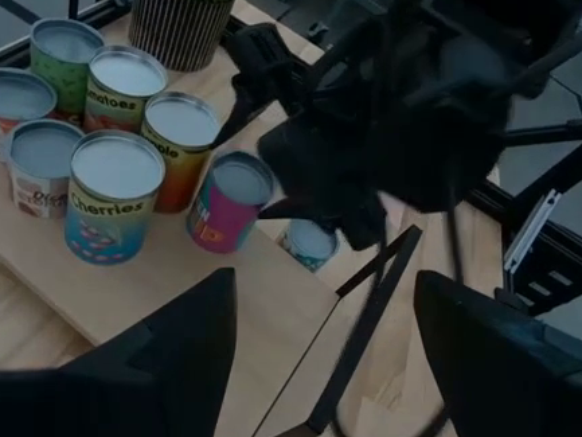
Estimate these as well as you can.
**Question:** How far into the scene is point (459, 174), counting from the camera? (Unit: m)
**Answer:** about 0.216 m

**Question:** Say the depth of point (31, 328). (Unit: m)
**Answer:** about 0.362 m

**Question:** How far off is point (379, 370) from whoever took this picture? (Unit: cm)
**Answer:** about 49.2 cm

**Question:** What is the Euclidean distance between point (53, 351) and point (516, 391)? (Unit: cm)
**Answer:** about 38.3 cm

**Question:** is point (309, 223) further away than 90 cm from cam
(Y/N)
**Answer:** N

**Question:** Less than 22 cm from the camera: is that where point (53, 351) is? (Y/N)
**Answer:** N

